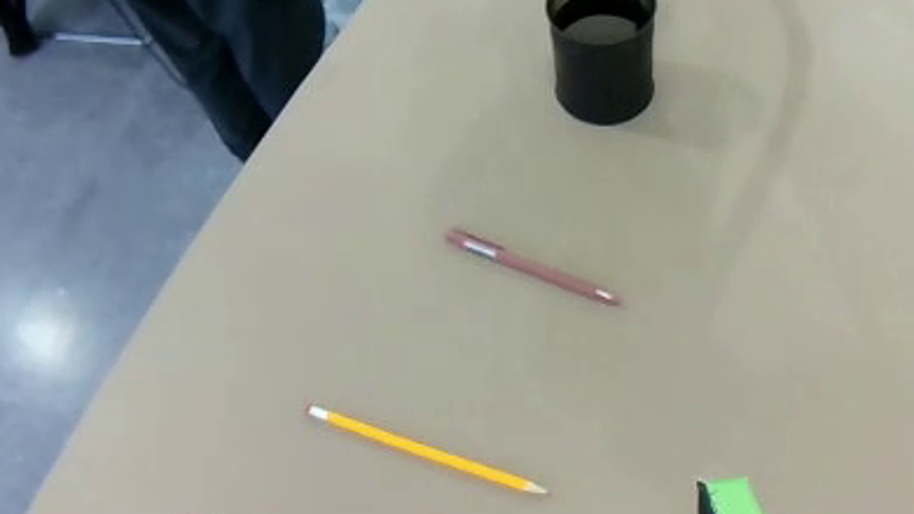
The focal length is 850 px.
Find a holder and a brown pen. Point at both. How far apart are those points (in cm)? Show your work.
Holder: pixel (601, 43), depth ≈ 58.6 cm
Brown pen: pixel (531, 269), depth ≈ 62.7 cm
Offset in the image plane ≈ 16.9 cm
Depth offset = 62.7 - 58.6 = 4.1 cm
Straight-line distance = sqrt(offset in the image plane^2 + depth offset^2) = sqrt(16.9^2 + 4.1^2) = 17.4 cm
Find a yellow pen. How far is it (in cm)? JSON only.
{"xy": [428, 452], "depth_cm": 58.1}
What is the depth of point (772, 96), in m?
0.658
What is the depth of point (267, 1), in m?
1.293
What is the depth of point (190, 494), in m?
0.601
